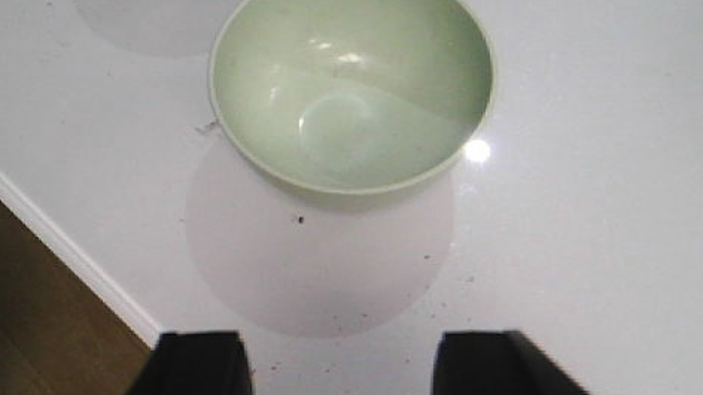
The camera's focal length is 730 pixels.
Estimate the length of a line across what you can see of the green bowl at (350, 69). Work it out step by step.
Real span ≈ 12.8 cm
Edge pixels: (210, 78), (490, 78)
Apparent span = 490 - 210 = 280 px
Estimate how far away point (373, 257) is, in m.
0.358
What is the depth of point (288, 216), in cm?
36.9
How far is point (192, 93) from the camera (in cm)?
40.6
